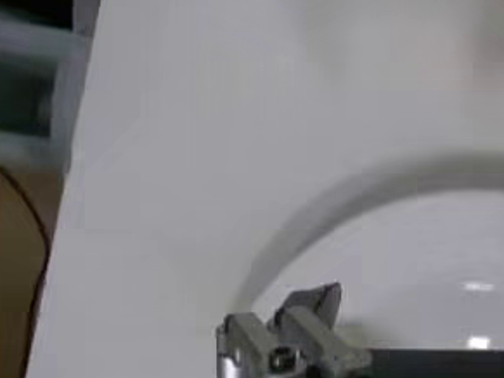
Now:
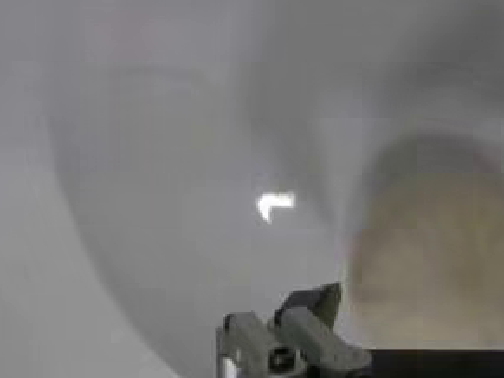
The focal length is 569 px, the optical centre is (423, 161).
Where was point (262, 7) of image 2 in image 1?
hidden
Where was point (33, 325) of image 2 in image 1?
out of view
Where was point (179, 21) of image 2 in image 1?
hidden
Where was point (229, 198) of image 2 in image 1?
out of view
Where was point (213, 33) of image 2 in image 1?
hidden
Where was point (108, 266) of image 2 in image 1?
out of view
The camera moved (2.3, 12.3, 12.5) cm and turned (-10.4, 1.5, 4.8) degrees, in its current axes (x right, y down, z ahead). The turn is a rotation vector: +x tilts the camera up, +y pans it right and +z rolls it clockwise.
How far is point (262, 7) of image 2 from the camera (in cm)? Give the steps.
Match in image 1: hidden, so can't triangulate
Depth by eye ~ 23.7 cm
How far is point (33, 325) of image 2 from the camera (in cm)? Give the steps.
Match in image 1: out of view, so can't triangulate
Depth by eye ~ 25.0 cm
